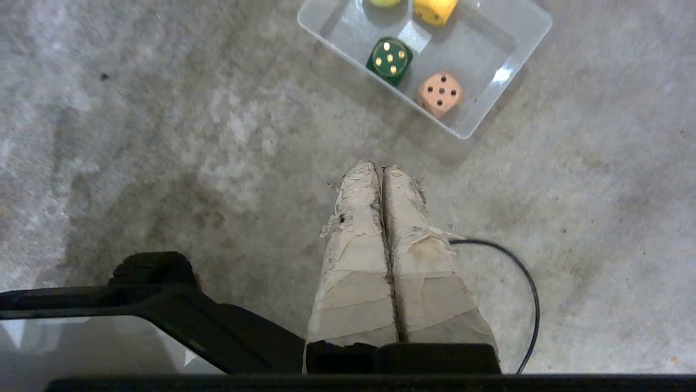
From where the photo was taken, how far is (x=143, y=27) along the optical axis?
0.521m

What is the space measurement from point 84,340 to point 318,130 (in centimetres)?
36.4

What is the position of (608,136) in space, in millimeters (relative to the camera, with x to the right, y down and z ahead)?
(369, -87, 494)

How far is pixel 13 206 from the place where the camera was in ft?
1.880

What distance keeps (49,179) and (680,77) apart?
95.8 cm

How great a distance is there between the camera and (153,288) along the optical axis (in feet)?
1.195

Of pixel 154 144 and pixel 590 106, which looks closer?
pixel 590 106

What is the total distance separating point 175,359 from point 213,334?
0.135ft

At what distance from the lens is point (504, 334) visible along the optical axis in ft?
1.761

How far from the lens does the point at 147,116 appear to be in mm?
537

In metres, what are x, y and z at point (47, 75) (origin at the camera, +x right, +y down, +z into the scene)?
(-0.475, -0.190, 0.542)

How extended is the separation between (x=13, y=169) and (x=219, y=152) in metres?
0.350

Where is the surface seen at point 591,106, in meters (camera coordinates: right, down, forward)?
(0.341, -0.129, 0.491)

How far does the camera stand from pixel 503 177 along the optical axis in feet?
1.671

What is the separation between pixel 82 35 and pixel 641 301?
3.084 feet

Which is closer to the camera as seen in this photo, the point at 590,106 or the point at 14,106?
the point at 590,106

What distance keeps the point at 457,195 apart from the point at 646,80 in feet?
0.992

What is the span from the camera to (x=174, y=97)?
0.530m

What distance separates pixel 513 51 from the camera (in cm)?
48.7

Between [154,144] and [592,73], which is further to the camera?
[154,144]

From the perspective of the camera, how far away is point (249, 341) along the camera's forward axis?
1.225 ft
